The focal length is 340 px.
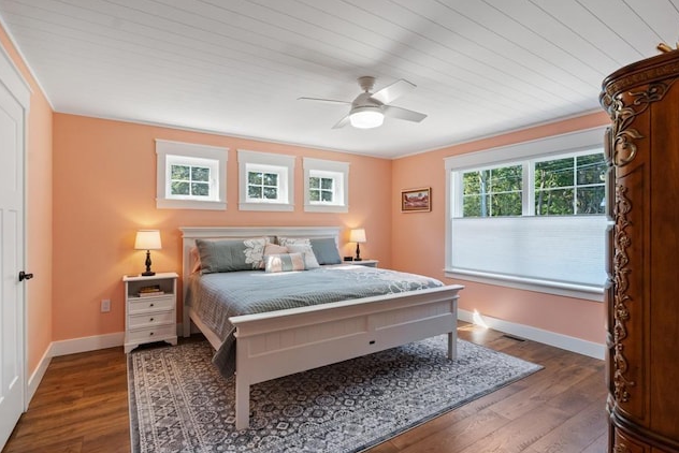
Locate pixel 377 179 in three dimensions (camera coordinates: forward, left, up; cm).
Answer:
(558, -62, 76)

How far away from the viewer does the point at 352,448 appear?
194 centimetres

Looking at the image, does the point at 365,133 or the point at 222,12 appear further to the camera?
the point at 365,133

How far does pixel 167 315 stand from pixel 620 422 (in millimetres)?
3683

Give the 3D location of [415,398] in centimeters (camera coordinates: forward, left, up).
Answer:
(248, -55, -125)

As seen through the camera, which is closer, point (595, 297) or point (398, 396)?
point (398, 396)

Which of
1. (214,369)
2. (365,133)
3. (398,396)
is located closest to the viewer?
(398,396)

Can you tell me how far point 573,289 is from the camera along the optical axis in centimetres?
348

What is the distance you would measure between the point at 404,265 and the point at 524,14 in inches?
159

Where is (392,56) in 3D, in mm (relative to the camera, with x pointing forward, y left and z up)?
(2283, -356, 1138)

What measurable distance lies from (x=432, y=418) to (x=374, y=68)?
96.0 inches

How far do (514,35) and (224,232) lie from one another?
3.43 m

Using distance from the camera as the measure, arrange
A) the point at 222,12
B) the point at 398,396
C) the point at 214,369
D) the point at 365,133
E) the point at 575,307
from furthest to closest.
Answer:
the point at 365,133
the point at 575,307
the point at 214,369
the point at 398,396
the point at 222,12

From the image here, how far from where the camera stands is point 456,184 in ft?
15.6

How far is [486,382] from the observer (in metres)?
2.74

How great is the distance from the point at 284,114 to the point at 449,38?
6.09 ft

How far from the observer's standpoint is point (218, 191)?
4.20 metres

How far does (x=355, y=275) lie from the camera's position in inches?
135

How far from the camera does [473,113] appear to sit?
3.45 meters

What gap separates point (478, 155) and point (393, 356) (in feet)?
9.02

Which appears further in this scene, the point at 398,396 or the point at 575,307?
the point at 575,307

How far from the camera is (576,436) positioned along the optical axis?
2.08 meters

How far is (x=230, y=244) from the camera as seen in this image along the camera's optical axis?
3.89 m
